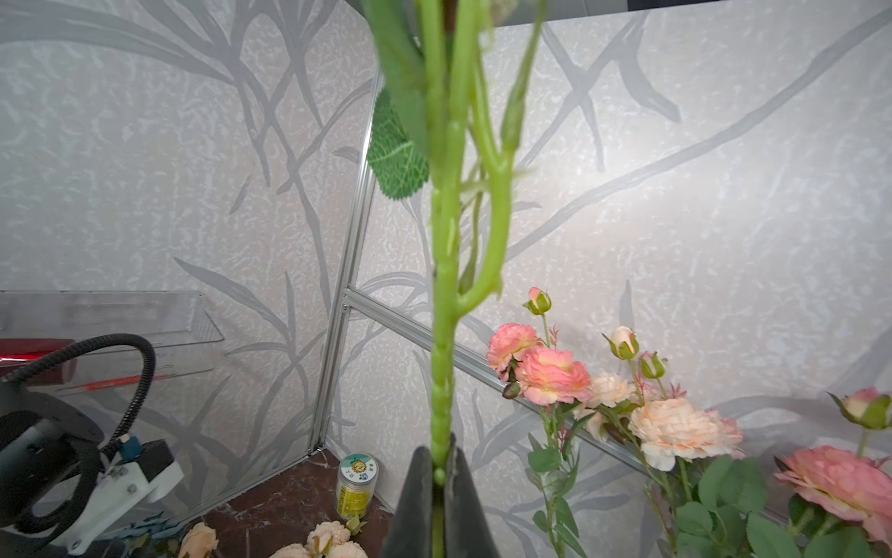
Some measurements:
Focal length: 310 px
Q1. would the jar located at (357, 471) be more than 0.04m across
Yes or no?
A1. Yes.

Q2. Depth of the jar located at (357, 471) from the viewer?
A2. 26.0in.

